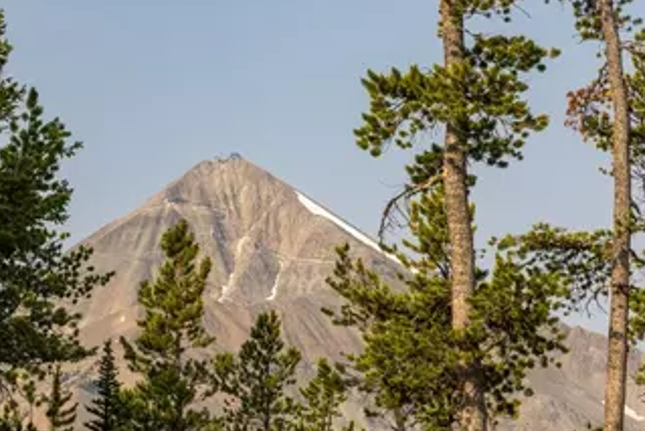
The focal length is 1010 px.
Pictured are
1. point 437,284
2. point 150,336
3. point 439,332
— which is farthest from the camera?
point 150,336

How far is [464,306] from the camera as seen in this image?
2047 centimetres

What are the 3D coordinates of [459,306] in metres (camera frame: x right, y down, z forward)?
(2.77, 1.85, 20.56)

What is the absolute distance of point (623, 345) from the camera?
68.7 ft

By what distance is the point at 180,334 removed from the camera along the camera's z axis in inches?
2039

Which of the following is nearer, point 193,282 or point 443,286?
point 443,286

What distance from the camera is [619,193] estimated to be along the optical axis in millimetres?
22086

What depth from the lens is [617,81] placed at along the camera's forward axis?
22.7m

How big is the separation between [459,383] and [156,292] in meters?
33.0

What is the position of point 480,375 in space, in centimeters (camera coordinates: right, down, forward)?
(318, 323, 2046)

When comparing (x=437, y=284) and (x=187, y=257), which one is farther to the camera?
(x=187, y=257)

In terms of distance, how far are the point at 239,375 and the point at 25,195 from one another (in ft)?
93.1

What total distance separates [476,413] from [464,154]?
529 cm

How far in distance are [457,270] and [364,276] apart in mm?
9342

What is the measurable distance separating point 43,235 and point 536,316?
54.4 ft

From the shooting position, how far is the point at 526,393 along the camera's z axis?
24.9 metres

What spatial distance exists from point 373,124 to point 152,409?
110ft

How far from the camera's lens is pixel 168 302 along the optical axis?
51.1 metres

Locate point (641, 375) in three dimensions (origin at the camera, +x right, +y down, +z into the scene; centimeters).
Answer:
(849, 427, 2727)

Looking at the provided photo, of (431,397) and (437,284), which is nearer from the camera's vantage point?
(431,397)

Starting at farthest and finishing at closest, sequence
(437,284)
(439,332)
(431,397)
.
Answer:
(437,284) > (431,397) > (439,332)

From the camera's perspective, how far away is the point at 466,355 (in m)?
19.9

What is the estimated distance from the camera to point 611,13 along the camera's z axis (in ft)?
75.7
